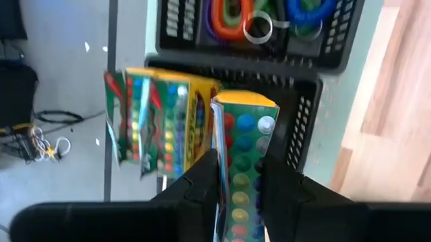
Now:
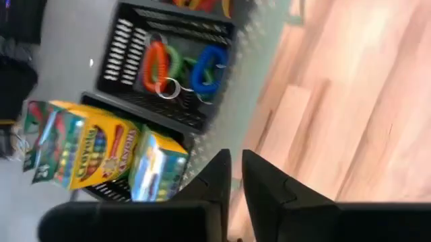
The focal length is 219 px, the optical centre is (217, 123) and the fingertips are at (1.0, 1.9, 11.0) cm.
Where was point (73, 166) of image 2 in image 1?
[184, 149]
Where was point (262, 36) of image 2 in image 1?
out of view
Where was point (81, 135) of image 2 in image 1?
[187, 106]
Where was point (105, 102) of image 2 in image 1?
[179, 63]
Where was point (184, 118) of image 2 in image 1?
[293, 61]
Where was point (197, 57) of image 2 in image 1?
out of view
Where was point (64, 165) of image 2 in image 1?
[171, 149]
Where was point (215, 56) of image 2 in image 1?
out of view
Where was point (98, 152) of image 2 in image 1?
[199, 128]
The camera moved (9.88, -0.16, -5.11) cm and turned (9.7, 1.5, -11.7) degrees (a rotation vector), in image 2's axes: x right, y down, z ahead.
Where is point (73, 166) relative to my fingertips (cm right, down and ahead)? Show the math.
Match in image 1: (184, 149)
Lens distortion: small
Corrected for the turn = (184, 149) rotated by (-9.7, -1.5, 11.7) degrees = (168, 179)
Disparity in x = 168 − 73 = 95 px
Pixels from centre = 168 − 217 = -49 px
Depth = (focal length × move right − pixels from centre × move ahead) ÷ disparity = (219 × 9.88 − (-49) × (-5.11)) ÷ 95 = (2163.72 − 250.39) ÷ 95 = 1913.33 ÷ 95 = 20.1 cm
Right of the camera ≈ -13.4 cm
Down from the camera ≈ 4.1 cm
Offset = (right, down, depth) − fingertips = (-13.4, 4.1, 20.1) − (1.0, 1.9, 11.0) = (-14.4, 2.2, 9.1) cm
Between the fingers? no
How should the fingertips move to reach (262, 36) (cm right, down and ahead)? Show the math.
Match in image 1: out of view, so can't triangulate
Depth by eye ≈ 24.2 cm
Right of the camera = (x − centre x) × depth ÷ focal length = (262 − 217) × 24.2 ÷ 219 = 5.0 cm
Down from the camera = (y − centre y) × depth ÷ focal length = (36 − 123) × 24.2 ÷ 219 = -9.6 cm
Offset = (right, down, depth) − fingertips = (5.0, -9.6, 24.2) − (1.0, 1.9, 11.0) = (4.0, -11.5, 13.2) cm
Between the fingers? no
